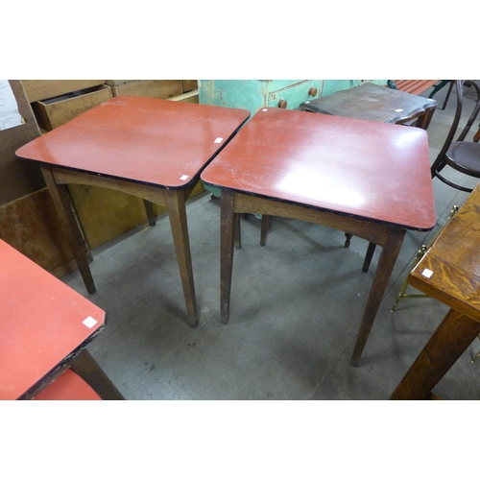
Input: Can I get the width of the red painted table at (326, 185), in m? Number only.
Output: 0.646
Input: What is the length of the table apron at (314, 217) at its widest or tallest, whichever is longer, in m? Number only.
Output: 0.463
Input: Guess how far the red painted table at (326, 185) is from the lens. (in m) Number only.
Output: 1.131
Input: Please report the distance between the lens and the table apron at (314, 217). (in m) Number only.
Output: 1.123
